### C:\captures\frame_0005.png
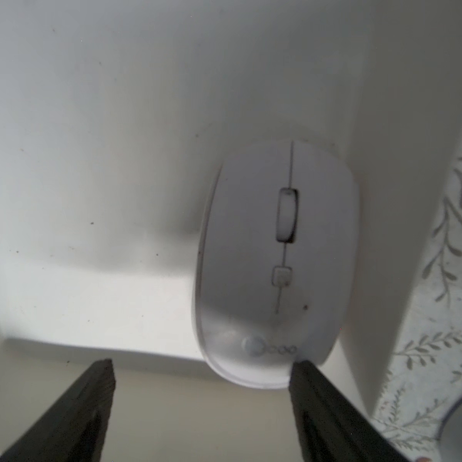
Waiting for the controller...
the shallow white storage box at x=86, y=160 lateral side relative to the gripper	left
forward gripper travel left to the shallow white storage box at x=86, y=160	5 cm
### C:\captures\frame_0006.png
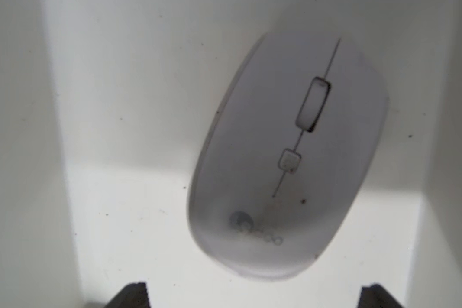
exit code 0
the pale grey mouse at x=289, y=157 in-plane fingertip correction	right: 1 cm / up: 4 cm
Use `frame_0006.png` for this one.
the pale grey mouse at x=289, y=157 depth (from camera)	10 cm
